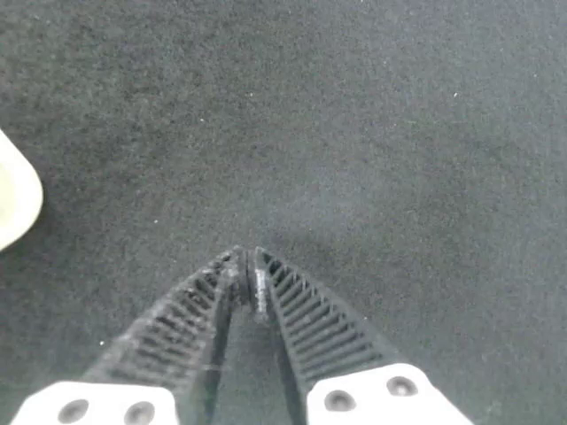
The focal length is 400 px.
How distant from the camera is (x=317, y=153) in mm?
166

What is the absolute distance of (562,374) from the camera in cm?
17.0

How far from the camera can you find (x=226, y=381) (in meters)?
0.14

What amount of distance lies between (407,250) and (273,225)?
0.06m

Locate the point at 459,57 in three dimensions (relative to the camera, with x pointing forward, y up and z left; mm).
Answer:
(188, 70, -84)

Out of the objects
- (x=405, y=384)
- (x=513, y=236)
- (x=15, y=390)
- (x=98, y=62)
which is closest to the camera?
(x=405, y=384)

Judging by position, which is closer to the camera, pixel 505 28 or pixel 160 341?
pixel 160 341

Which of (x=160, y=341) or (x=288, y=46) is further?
(x=288, y=46)

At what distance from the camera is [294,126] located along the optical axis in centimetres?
16.6

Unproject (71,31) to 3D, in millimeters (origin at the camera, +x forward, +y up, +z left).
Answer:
(156, 67, 80)

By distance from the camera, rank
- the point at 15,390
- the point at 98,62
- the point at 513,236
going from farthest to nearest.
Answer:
the point at 513,236
the point at 98,62
the point at 15,390

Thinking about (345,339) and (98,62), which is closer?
(345,339)

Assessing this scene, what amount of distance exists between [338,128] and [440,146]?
0.155ft

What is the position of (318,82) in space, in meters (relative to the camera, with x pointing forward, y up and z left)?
(0.172, 0.053, -0.017)

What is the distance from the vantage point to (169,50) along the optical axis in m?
0.16

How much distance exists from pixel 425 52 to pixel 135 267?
156 millimetres

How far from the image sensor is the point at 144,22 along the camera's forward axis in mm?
162

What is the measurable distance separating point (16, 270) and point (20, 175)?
3.2 centimetres

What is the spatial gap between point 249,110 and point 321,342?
104mm

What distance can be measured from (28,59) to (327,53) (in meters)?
0.12

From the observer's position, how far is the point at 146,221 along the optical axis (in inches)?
5.83

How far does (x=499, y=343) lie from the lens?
167 millimetres

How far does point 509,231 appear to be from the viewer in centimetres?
17.7
